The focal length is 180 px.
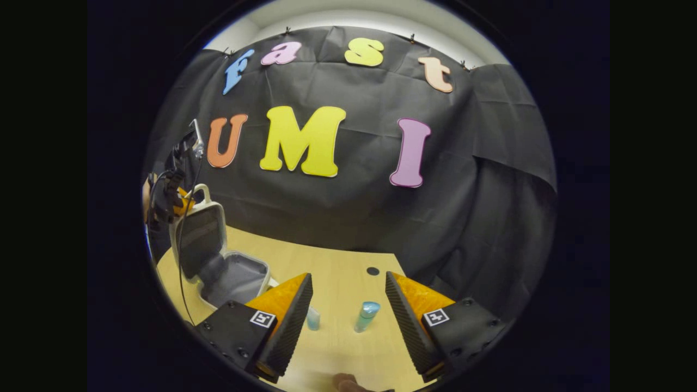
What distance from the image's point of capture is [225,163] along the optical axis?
69.6 centimetres

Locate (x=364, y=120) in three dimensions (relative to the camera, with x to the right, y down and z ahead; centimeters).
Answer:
(7.1, -43.2, 64.6)

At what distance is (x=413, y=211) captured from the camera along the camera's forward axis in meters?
0.78

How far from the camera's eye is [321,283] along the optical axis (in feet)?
1.94

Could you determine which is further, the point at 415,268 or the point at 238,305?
the point at 415,268

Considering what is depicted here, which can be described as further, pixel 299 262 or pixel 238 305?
pixel 299 262

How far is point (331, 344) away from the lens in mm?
340

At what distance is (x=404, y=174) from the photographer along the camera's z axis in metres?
0.71

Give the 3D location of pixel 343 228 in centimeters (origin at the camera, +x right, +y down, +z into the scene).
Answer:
(-1.2, 8.2, 79.6)

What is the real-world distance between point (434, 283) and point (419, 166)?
32.20 inches

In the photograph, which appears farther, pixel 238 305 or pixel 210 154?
pixel 210 154

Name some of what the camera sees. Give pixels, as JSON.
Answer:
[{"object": "blue-green tube", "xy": [366, 316]}]

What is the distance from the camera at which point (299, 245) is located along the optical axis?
0.82 m

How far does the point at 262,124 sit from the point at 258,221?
516mm

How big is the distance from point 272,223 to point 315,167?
35.7 centimetres

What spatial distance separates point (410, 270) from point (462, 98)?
1091 mm

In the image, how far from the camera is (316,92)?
60.1 cm

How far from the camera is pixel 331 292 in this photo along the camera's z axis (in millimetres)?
558
